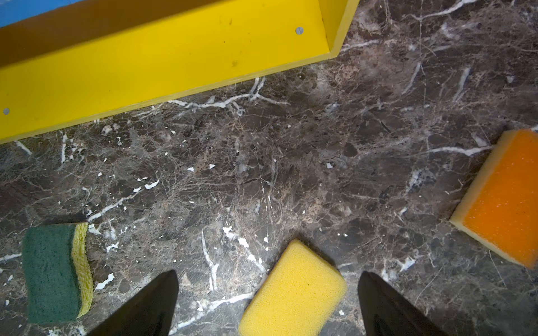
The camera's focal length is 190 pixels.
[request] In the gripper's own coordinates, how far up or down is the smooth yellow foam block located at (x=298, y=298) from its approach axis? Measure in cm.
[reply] 11.1 centimeters down
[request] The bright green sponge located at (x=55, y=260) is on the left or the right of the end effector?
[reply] Left
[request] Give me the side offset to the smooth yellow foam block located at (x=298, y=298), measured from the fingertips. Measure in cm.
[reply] 3.5 centimeters to the right
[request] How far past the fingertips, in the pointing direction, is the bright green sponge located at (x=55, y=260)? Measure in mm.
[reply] ~105 millimeters
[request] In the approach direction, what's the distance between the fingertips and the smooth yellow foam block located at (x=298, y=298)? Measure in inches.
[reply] ~2.4 inches
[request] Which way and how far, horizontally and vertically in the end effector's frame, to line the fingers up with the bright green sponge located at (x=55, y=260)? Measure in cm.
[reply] 26.3 centimeters to the left and 10.9 centimeters down
